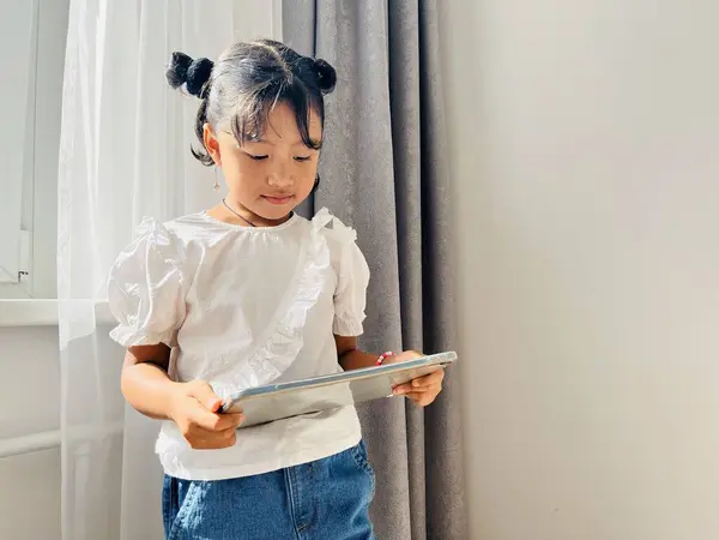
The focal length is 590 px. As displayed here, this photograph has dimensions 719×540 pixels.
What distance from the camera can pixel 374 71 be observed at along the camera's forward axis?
1.12 m

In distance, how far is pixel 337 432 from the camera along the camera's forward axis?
0.72m

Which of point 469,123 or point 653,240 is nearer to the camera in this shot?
point 653,240

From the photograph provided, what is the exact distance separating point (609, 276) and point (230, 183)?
69cm

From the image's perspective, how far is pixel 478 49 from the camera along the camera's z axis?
1.24m

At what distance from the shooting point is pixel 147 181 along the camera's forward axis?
0.86 metres

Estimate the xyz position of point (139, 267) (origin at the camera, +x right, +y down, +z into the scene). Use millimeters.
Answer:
(-252, -3, 676)

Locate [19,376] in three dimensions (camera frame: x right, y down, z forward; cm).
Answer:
(-46, 15, 81)

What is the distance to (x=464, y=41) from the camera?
126cm

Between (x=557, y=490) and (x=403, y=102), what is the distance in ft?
2.63

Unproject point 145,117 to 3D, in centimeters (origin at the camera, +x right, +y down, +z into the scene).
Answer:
(-31, -22, 86)

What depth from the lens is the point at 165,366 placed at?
0.74 metres

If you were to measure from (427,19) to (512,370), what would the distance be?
0.74 meters

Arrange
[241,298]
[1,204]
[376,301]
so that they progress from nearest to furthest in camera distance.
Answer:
[241,298] < [1,204] < [376,301]

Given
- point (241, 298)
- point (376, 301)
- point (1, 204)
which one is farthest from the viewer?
point (376, 301)

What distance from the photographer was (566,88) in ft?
3.67

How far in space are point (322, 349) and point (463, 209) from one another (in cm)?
60

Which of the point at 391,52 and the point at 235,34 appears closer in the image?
the point at 235,34

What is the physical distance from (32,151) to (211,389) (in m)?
0.63

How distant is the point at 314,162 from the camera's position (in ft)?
2.45

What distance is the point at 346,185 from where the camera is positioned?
1.11 meters

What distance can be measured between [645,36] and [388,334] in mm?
689

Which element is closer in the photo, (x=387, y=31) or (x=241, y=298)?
(x=241, y=298)
